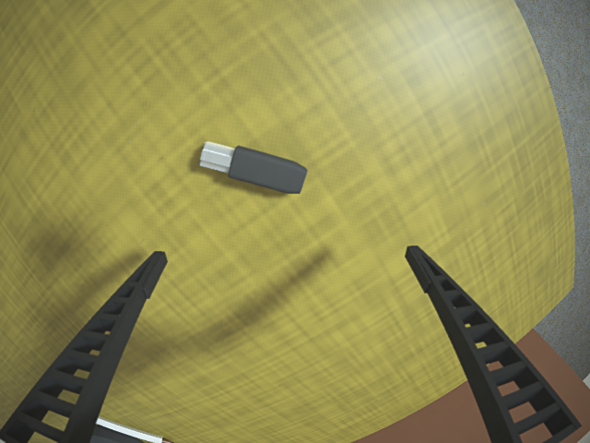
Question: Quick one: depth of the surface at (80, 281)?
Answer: Approx. 15.9 cm

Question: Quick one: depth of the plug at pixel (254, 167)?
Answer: Approx. 13.4 cm

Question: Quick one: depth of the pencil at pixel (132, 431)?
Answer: Approx. 21.8 cm

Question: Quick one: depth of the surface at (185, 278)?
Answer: Approx. 16.5 cm

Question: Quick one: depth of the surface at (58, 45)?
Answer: Approx. 10.7 cm

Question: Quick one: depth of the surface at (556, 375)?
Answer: Approx. 29.1 cm

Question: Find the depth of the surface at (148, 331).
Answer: Approx. 17.8 cm

